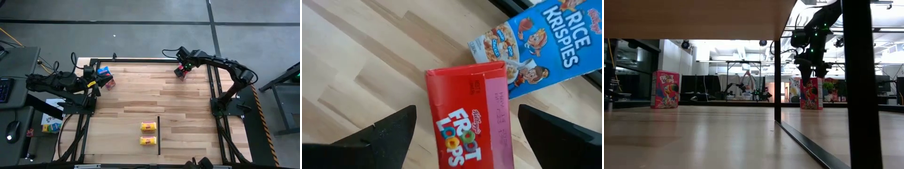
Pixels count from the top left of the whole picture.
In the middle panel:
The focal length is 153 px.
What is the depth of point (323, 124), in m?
0.194
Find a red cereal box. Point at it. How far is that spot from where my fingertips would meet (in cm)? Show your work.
Where the fingertips would meet: at (469, 110), depth: about 10.9 cm
Red cereal box: at (471, 117), depth: about 7.8 cm
Forward = object depth - fingertip depth = 7.8 - 10.9 = -3.1 cm
Right of the fingertips: about -0.2 cm
Down from the fingertips: about -0.2 cm
Straight-line distance = sqrt(forward^2 + right^2 + down^2) = sqrt((-3.1)^2 + (-0.2)^2 + (-0.2)^2) = 3.1 cm
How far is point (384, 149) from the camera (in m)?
0.067
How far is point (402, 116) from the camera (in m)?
0.085
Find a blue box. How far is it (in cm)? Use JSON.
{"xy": [546, 42], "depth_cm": 14.1}
